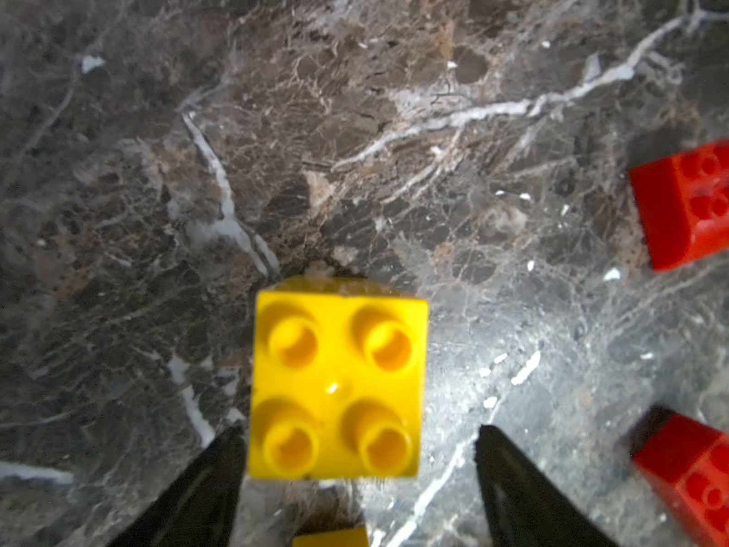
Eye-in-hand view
I'd like to know which is nearer the camera: point (190, 406) or point (656, 328).
Answer: Point (190, 406).
Say the depth of point (24, 134). (Unit: millimeters) Roughly is fine. Say it as you would aloud.
Answer: One hundred fifteen millimetres.
Does the camera see point (477, 343) from a shorter distance than point (225, 436)?
Answer: No.
Could you work out the distance between point (477, 343) and point (656, 328)? (Unit: millimeters) Roughly is fine. Say it as you would aloud.
Answer: Eighty-nine millimetres.
Camera distance of point (279, 143)? (Unit: millimeters) Roughly is fine. Say it as you would aloud.
Answer: One hundred twenty-eight millimetres.
